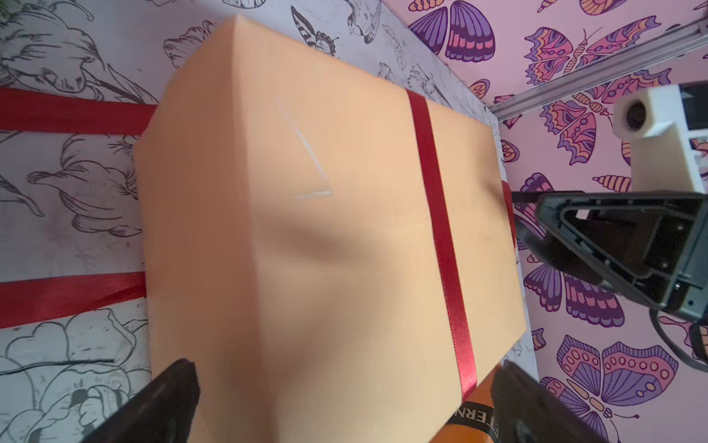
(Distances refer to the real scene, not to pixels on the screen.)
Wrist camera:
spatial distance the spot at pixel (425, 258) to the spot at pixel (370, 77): 0.088m
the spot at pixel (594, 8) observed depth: 0.520m
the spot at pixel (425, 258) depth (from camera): 0.155m
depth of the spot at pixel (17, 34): 0.152m
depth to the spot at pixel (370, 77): 0.146m
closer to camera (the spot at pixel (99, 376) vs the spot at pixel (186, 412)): The spot at pixel (186, 412)
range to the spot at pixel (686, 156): 0.195m
